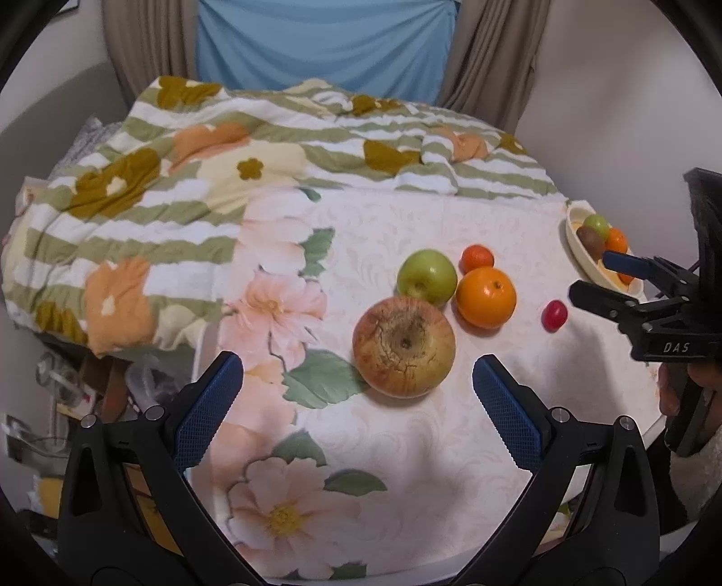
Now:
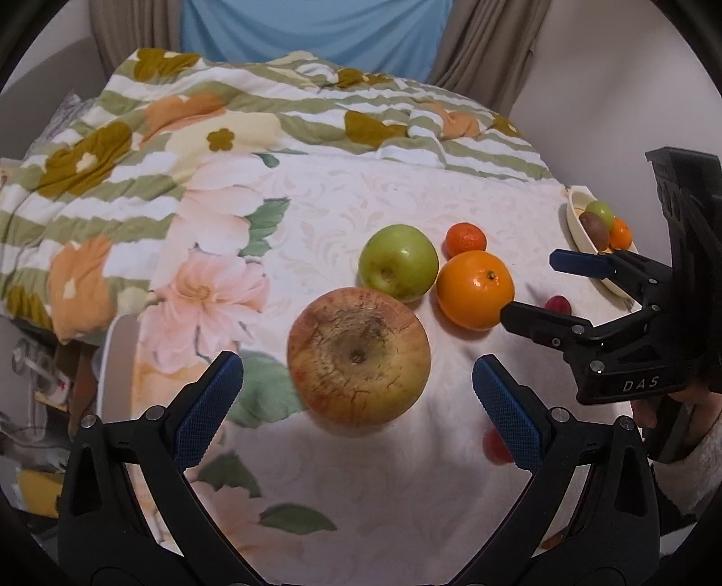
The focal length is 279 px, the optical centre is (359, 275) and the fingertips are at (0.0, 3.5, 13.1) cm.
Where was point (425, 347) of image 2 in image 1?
[451, 336]
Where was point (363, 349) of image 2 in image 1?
[409, 338]
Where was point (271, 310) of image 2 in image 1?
[330, 318]
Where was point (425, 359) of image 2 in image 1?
[452, 344]
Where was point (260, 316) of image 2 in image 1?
[321, 322]
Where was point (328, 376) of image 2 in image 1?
[387, 356]
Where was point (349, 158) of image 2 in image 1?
[377, 191]
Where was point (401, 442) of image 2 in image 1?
[435, 414]
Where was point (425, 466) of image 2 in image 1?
[455, 434]
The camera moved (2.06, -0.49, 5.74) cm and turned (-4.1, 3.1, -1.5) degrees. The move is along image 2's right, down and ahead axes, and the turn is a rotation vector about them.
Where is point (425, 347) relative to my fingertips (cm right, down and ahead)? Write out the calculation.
Same point in image 1: (451, 336)
Lens distortion: small
With the camera's turn undone = (451, 336) rotated by (4.1, -3.1, 1.5) degrees = (432, 317)
Parallax in y = 317 − 347 = -30 px
Pixels from centre = 317 − 275 = 42 px
Depth = (focal length × move down − pixels from centre × move ahead) ÷ parallax = (279 × (-0.49) − 42 × 5.74) ÷ (-30) = (-136.71 − 241.08) ÷ (-30) = -377.79 ÷ (-30) = 12.6 cm
Right of the camera ≈ 3.1 cm
Down from the camera ≈ 3.4 cm
Offset = (right, down, depth) − fingertips = (3.1, 3.4, 12.6) − (0.0, 3.5, 13.1) = (3.1, -0.1, -0.5) cm
If I closed now, would that point be between the fingertips? maybe
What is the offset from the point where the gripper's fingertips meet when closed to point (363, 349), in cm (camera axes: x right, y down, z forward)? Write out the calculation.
Same point in image 1: (409, 338)
Lens distortion: small
With the camera's turn undone = (409, 338) rotated by (4.1, -3.1, 1.5) degrees = (392, 318)
Parallax in y = 318 − 349 = -31 px
Pixels from centre = 318 − 275 = 43 px
Depth = (focal length × move down − pixels from centre × move ahead) ÷ parallax = (279 × (-0.49) − 43 × 5.74) ÷ (-31) = (-136.71 − 246.82) ÷ (-31) = -383.53 ÷ (-31) = 12.4 cm
Right of the camera = (x − centre x) × depth ÷ focal length = (363 − 359) × 12.4 ÷ 279 = 0.2 cm
Down from the camera = (y − centre y) × depth ÷ focal length = (349 − 275) × 12.4 ÷ 279 = 3.3 cm
Offset = (right, down, depth) − fingertips = (0.2, 3.3, 12.4) − (0.0, 3.5, 13.1) = (0.2, -0.2, -0.7) cm
If I closed now, would that point be between the fingertips? yes
